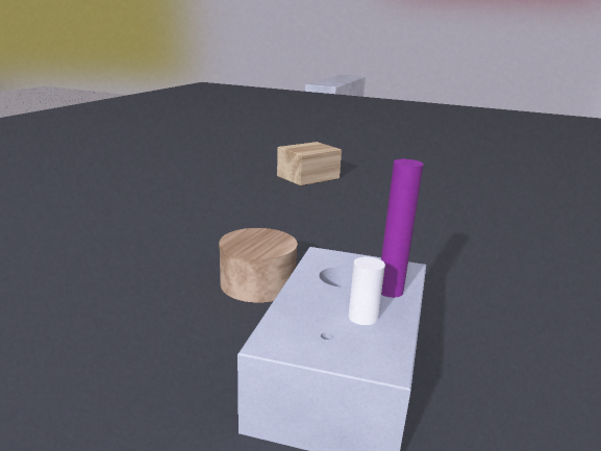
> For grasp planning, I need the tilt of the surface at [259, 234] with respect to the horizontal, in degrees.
0
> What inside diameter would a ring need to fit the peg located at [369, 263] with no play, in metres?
0.011
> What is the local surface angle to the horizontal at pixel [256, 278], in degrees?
90
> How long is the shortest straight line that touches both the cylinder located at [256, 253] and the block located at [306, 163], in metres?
0.173
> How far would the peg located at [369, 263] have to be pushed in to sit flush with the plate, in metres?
0.023
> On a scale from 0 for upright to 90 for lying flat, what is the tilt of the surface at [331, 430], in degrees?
0
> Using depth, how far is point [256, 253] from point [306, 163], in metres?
0.214
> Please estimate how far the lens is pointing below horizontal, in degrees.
21
